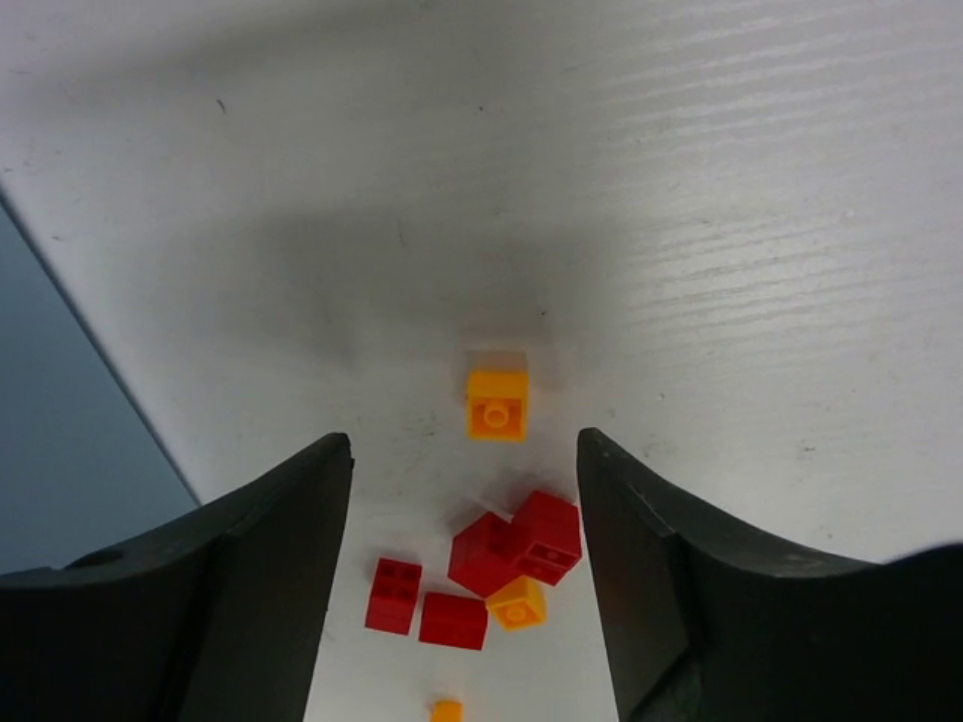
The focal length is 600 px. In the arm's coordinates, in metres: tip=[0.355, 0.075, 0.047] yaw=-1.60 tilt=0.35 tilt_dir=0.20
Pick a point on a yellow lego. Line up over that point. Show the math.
Yellow lego: pixel (497, 391)
Going straight down, the gripper lands at: (468, 414)
Error right in the picture ≈ 0.007 m
Error up in the picture ≈ 0.007 m
Picture right, in the arm's axes = (cos(yaw), sin(yaw)) = (cos(-1.60), sin(-1.60)) = (-0.029, -1.000)
Picture up, in the arm's axes = (-sin(yaw), cos(yaw)) = (1.000, -0.029)
Move = error right × picture right + error up × picture up = 0.007 × (-0.029, -1.000) + 0.007 × (1.000, -0.029) = (0.007, -0.007) m
Goal = tip + move = (0.355, 0.075) + (0.007, -0.007) = (0.362, 0.068) m
Length of the move = √(0.007² + (-0.007)²) = 0.010 m
Lined up before moving (within 0.02 m)? 0.010 < 0.02, so yes
